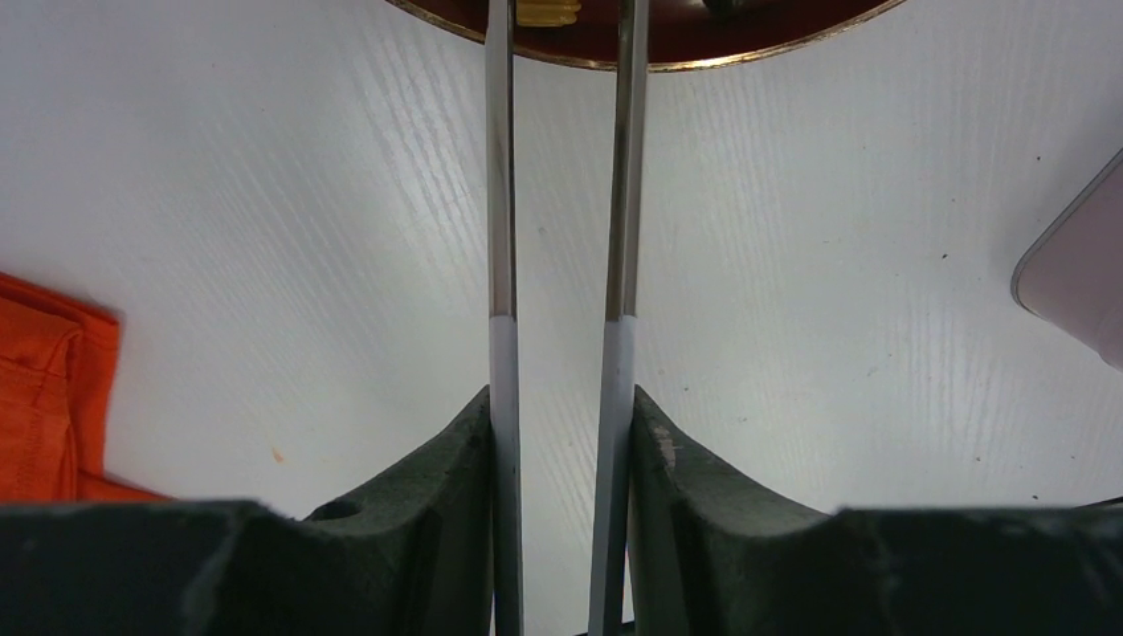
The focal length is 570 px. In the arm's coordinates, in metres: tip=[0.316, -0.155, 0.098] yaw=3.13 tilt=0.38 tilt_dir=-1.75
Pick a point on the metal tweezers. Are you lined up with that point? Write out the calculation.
Metal tweezers: pixel (617, 378)
Going straight down, the gripper lands at: (550, 259)
Error right in the image ≈ 0.010 m
Error up in the image ≈ 0.025 m, after correcting for the viewing angle (in raw pixels, the point is below the landing spot)
Image right, in the arm's axes = (cos(yaw), sin(yaw)) = (cos(3.13), sin(3.13)) = (-1.000, 0.012)
Image up, in the arm's axes = (-sin(yaw), cos(yaw)) = (-0.012, -1.000)
Move = error right × image right + error up × image up = 0.010 × (-1.000, 0.012) + 0.025 × (-0.012, -1.000) = (-0.010, -0.025) m
Goal = tip + move = (0.316, -0.155) + (-0.010, -0.025) = (0.306, -0.180) m
Length of the move = √((-0.010)² + (-0.025)²) = 0.027 m
Lined up (within 0.02 m)? 0.027 ≥ 0.02, so no
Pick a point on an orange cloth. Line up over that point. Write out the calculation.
Orange cloth: pixel (56, 331)
Going straight down, the gripper lands at: (550, 259)
Error right in the image ≈ -0.181 m
Error up in the image ≈ -0.014 m
Image right, in the arm's axes = (cos(yaw), sin(yaw)) = (cos(3.13), sin(3.13)) = (-1.000, 0.012)
Image up, in the arm's axes = (-sin(yaw), cos(yaw)) = (-0.012, -1.000)
Move = error right × image right + error up × image up = -0.181 × (-1.000, 0.012) + (-0.014) × (-0.012, -1.000) = (0.181, 0.012) m
Goal = tip + move = (0.316, -0.155) + (0.181, 0.012) = (0.497, -0.143) m
Length of the move = √(0.181² + 0.012²) = 0.181 m
Lined up before the move (within 0.02 m)? 0.181 ≥ 0.02, so no
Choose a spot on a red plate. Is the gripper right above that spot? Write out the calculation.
Red plate: pixel (699, 40)
Going straight down, the gripper lands at: (550, 259)
Error right in the image ≈ 0.046 m
Error up in the image ≈ 0.079 m
Image right, in the arm's axes = (cos(yaw), sin(yaw)) = (cos(3.13), sin(3.13)) = (-1.000, 0.012)
Image up, in the arm's axes = (-sin(yaw), cos(yaw)) = (-0.012, -1.000)
Move = error right × image right + error up × image up = 0.046 × (-1.000, 0.012) + 0.079 × (-0.012, -1.000) = (-0.047, -0.078) m
Goal = tip + move = (0.316, -0.155) + (-0.047, -0.078) = (0.269, -0.233) m
Length of the move = √((-0.047)² + (-0.078)²) = 0.091 m
Lined up (within 0.02 m)? 0.091 ≥ 0.02, so no
